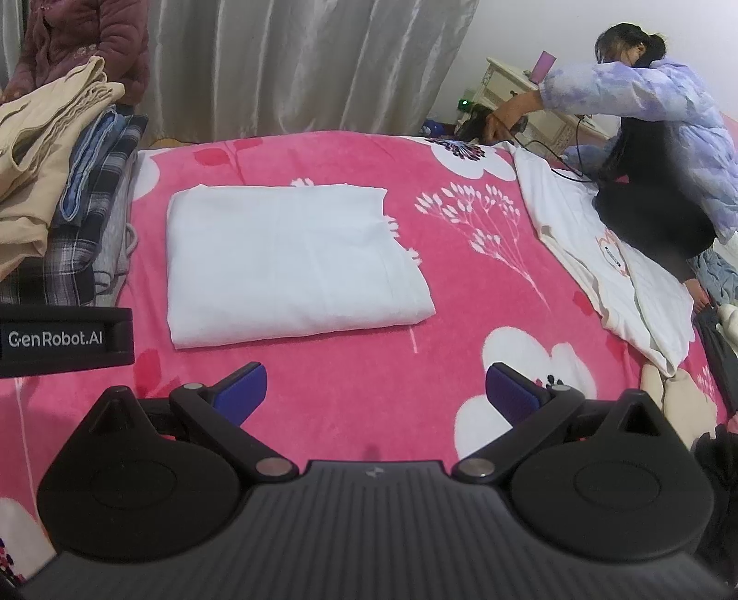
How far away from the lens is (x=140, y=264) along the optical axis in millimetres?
252

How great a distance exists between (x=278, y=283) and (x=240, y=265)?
0.120 feet

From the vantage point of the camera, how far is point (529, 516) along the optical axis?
45 millimetres

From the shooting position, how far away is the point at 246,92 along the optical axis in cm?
101.9

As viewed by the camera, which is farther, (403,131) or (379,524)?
(403,131)

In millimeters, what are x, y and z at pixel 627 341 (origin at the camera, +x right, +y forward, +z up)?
(415, 454, -63)

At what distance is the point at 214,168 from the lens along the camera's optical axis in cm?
33.9

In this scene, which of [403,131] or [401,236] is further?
[403,131]

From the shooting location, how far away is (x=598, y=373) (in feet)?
1.306

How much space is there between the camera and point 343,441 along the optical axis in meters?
0.247

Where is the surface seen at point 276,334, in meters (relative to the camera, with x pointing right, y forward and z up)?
(-0.078, 0.263, -0.024)

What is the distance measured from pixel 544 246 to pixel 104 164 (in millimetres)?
581

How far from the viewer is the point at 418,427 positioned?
27.5 centimetres

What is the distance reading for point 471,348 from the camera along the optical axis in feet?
1.127

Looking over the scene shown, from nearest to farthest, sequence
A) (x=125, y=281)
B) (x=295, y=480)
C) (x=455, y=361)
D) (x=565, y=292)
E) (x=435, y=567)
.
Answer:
(x=435, y=567), (x=295, y=480), (x=125, y=281), (x=455, y=361), (x=565, y=292)

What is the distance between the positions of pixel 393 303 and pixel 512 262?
0.738ft

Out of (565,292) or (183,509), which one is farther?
(565,292)

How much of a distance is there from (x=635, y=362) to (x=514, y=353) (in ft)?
0.921

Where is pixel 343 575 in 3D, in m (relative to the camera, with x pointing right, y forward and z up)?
(-0.004, 0.037, -0.038)

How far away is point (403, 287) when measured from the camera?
32.0 cm

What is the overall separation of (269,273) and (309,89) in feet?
3.847

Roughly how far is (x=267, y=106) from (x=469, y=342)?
4.013 feet

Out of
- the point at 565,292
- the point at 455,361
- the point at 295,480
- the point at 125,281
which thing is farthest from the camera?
the point at 565,292
